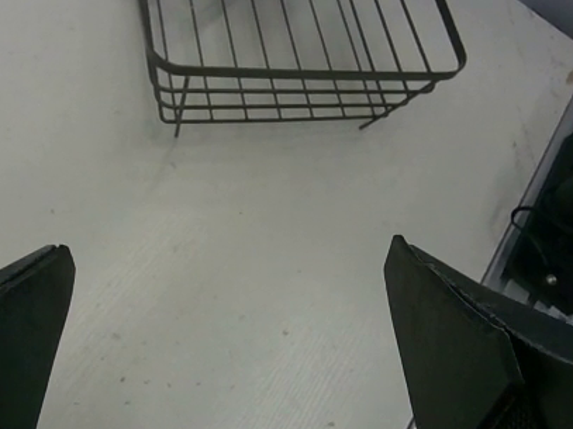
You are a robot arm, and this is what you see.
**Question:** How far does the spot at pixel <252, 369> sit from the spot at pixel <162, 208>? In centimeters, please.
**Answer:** Measured in 3D, the distance from the spot at pixel <162, 208> to the spot at pixel <252, 369> is 14.0 cm.

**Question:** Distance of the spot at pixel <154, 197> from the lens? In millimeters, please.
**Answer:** Looking through the camera, the spot at pixel <154, 197> is about 431 mm away.

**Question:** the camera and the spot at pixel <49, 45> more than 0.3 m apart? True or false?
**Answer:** true

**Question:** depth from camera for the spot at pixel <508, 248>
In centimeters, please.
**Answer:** The distance from the camera to the spot at pixel <508, 248> is 51.8 cm.

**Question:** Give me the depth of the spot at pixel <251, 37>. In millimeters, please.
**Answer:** Along the camera's viewing axis, the spot at pixel <251, 37> is 518 mm out.

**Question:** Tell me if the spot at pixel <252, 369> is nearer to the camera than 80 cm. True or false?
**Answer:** true

